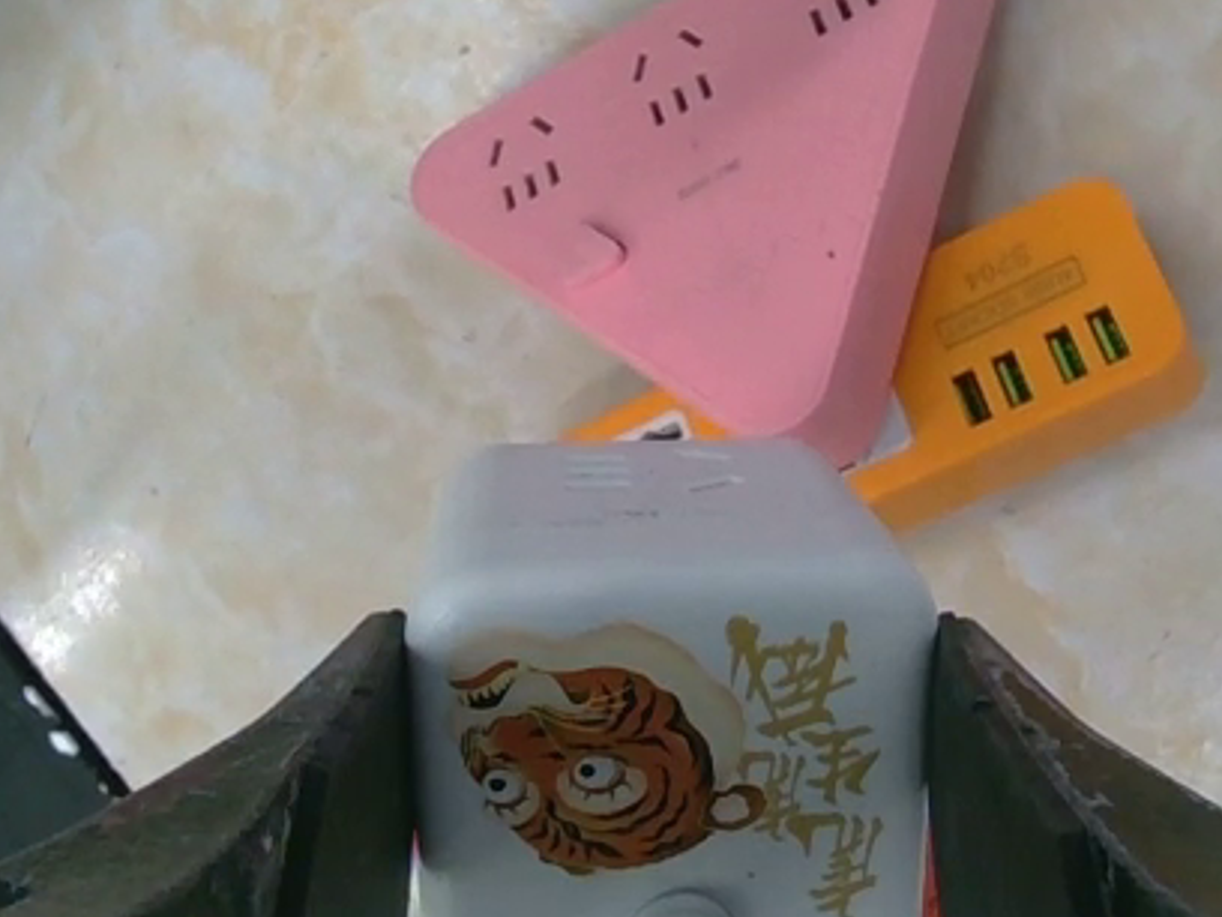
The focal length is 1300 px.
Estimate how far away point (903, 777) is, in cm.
13.8
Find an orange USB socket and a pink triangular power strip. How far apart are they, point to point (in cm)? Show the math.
Orange USB socket: at (1046, 346), depth ≈ 28.4 cm
Pink triangular power strip: at (693, 184), depth ≈ 29.5 cm
Difference across the image ≈ 8.6 cm
Depth difference = 29.5 − 28.4 = 1.1 cm
Straight-line distance = √(difference across the image² + depth difference²) = √(8.6² + 1.1²) = 8.7 cm
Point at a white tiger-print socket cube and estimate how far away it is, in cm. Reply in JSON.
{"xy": [675, 609], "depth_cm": 13.0}
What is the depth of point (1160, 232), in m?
0.30
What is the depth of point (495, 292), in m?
0.36
